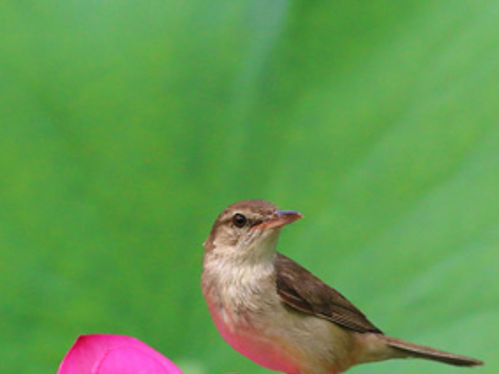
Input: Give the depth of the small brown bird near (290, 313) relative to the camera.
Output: Somewhere near 804 millimetres.
